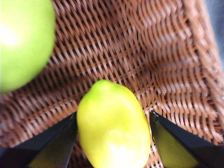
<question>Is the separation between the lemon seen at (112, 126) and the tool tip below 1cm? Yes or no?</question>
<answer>No</answer>
